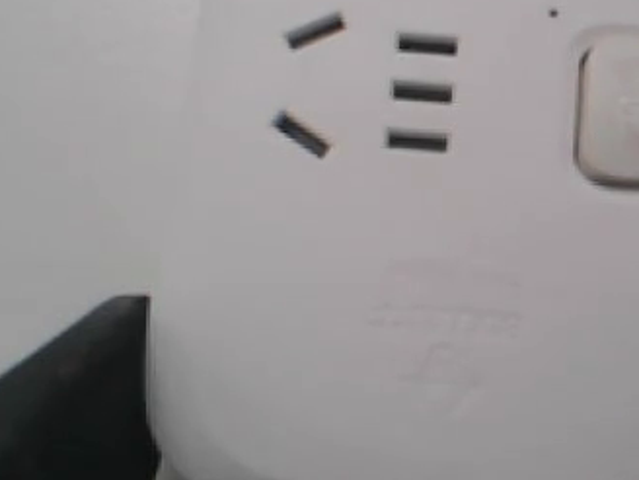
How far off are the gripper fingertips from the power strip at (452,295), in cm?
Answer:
It's 1.8 centimetres.
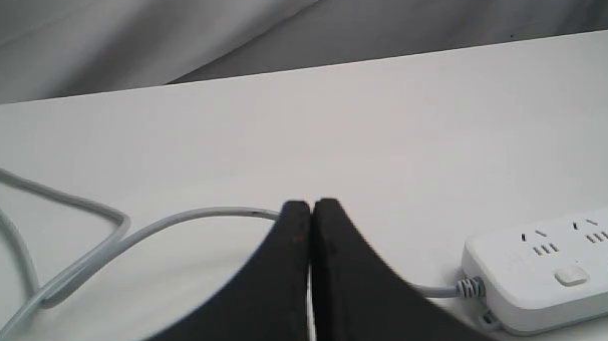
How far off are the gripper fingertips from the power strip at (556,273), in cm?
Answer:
It's 26.0 centimetres.
